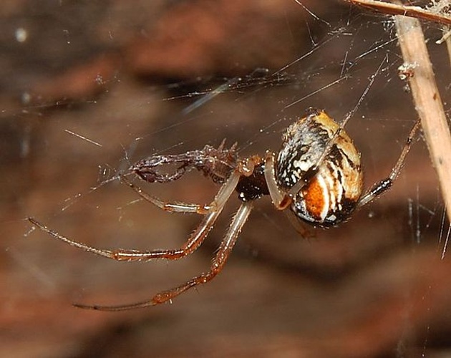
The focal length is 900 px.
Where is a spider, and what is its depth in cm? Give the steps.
Position in the image: (283, 177)
Edge pixels: (54, 237), (418, 125)
Span in pixels = sqrt((418 - 54)^2 + (237 - 125)^2) = 381 px
Actual span: about 1.4 cm
Depth = focal length * actual span / span in pixels = 900 * 1.4 / 381 = 3.3 cm
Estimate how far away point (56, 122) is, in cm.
4.2
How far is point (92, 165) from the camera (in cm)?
4.3
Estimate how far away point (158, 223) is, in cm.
4.6
